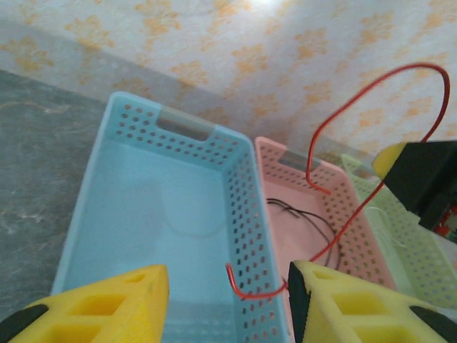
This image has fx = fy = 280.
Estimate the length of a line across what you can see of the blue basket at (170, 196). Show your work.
Actual size ≈ 21.1 cm
Edges: (78, 196), (273, 259)
Apparent size = √((273 − 78)² + (259 − 196)²) = 205 px
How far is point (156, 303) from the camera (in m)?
0.080
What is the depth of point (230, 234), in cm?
40.0
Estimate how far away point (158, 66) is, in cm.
41.6
